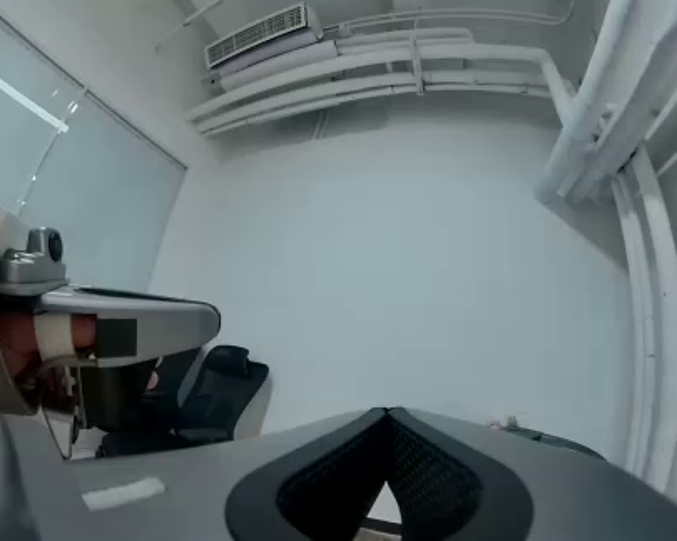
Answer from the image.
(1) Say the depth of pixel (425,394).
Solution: roughly 1.12 meters
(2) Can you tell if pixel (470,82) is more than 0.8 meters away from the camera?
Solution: yes
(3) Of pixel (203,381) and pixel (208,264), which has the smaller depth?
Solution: pixel (203,381)
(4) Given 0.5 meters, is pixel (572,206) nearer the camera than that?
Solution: no
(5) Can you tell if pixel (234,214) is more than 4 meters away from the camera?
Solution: no
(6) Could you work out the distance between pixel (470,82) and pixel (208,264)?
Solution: roughly 2.26 meters
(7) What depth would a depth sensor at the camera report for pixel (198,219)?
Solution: roughly 2.25 meters
